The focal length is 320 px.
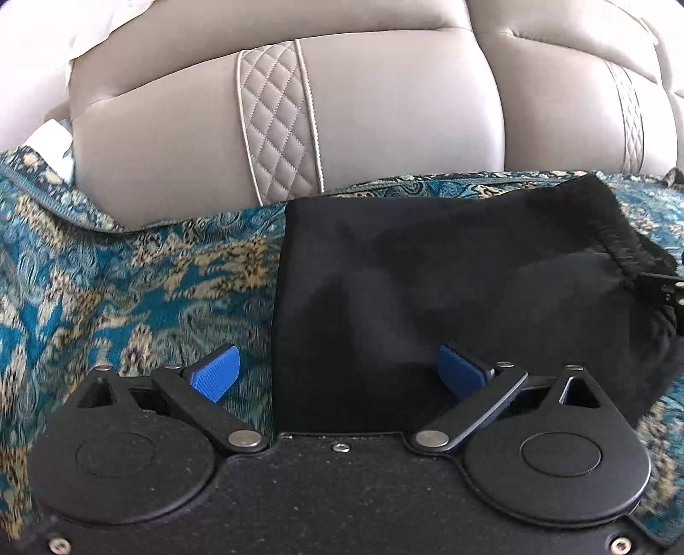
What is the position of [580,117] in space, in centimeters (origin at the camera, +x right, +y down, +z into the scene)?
(41.3, -26.4, 38.6)

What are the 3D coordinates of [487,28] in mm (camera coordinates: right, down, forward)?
(245, -407, 376)

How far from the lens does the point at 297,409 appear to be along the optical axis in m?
0.146

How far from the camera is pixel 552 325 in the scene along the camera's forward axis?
6.02 inches

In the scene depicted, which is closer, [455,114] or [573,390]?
[573,390]

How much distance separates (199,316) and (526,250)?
0.260m

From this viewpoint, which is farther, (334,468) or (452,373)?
(452,373)

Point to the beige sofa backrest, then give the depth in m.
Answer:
[384, 119], 0.372 m

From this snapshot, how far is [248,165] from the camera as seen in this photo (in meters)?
0.371

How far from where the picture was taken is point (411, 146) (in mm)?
389

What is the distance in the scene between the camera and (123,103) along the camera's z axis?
1.127 ft

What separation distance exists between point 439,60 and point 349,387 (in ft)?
1.420

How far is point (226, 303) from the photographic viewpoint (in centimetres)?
24.5

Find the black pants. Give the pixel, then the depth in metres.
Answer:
(449, 281), 0.199 metres

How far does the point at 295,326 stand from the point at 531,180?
0.387m

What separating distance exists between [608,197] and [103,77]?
2.228 ft

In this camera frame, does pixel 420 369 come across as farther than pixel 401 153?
No

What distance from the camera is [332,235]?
245 millimetres

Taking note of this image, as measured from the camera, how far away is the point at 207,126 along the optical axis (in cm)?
35.0
